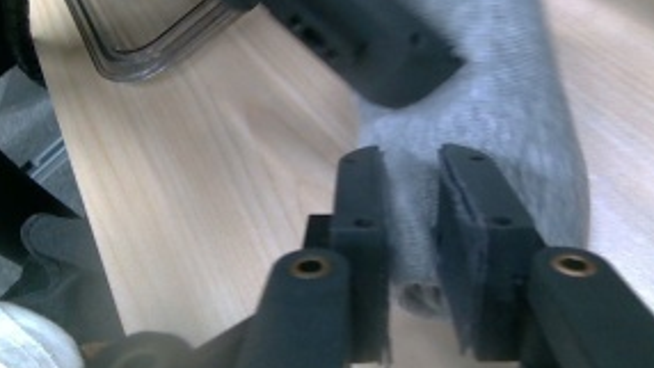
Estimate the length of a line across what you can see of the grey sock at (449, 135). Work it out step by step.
Actual size ≈ 3.4 cm
Edge pixels: (385, 151), (565, 107)
Size in the image = √((565 − 385)² + (151 − 107)²) = 185 px
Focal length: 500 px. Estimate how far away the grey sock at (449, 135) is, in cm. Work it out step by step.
Distance from the camera = focal length × actual size / size in the image = 500 × 3.4 / 185 = 9.2 cm
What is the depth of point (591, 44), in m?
0.142
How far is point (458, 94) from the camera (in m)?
0.091
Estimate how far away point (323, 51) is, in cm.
10.7
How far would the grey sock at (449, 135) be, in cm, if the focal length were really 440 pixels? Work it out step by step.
Distance from the camera = focal length × actual size / size in the image = 440 × 3.4 / 185 = 8.1 cm
